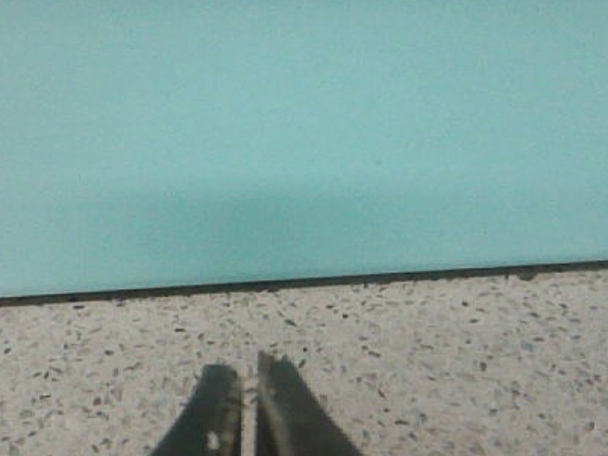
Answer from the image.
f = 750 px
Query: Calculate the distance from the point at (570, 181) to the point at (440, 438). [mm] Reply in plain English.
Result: A string stretched from the point at (570, 181) to the point at (440, 438) would measure 68 mm.
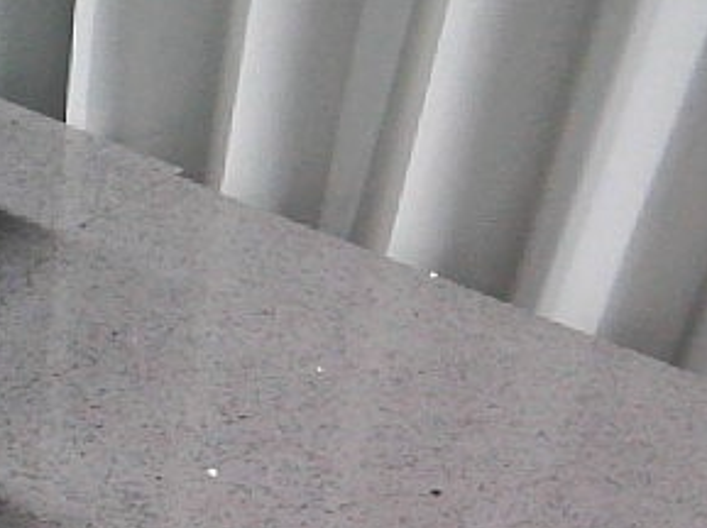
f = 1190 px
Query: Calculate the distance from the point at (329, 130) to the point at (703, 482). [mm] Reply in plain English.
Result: A string stretched from the point at (329, 130) to the point at (703, 482) would measure 329 mm.
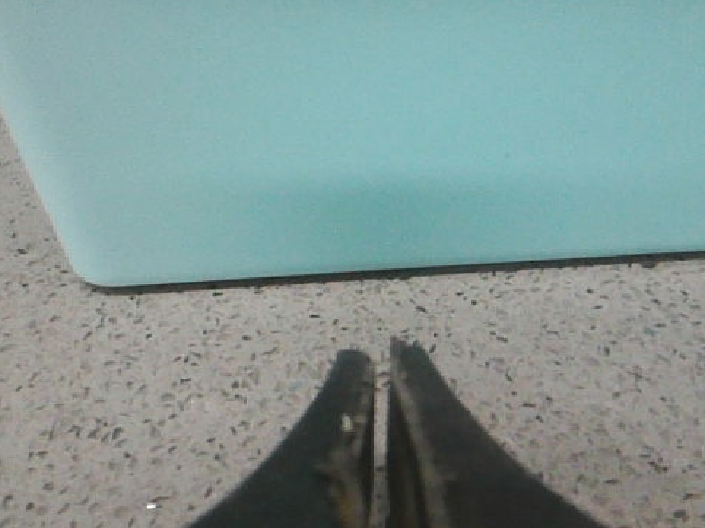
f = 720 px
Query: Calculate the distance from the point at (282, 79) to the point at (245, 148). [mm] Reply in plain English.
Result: A string stretched from the point at (282, 79) to the point at (245, 148) would measure 19 mm.
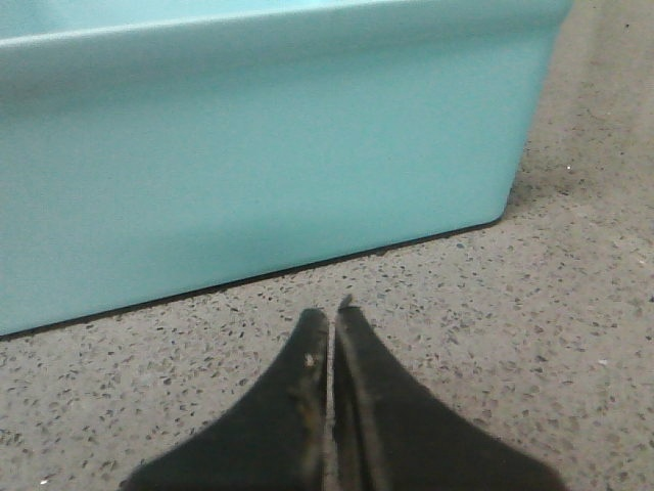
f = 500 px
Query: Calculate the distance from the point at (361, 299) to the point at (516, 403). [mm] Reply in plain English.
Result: A string stretched from the point at (361, 299) to the point at (516, 403) would measure 64 mm.
